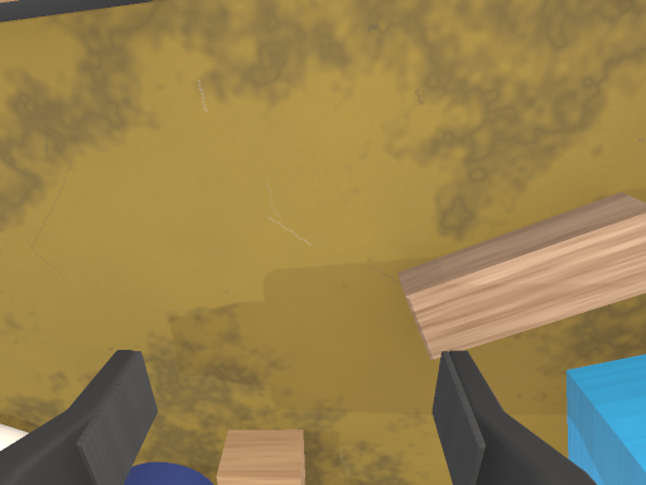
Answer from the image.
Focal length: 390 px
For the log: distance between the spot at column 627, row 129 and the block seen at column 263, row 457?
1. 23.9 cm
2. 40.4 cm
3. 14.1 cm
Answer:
3
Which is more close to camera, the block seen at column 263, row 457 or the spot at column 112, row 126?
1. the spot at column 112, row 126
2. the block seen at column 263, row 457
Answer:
1
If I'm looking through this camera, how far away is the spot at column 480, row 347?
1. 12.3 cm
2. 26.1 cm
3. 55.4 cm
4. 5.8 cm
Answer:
1
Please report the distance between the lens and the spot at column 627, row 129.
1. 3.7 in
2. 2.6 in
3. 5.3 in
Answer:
1
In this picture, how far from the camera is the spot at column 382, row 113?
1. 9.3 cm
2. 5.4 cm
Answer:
1
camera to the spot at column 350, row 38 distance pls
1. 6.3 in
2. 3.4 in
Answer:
2
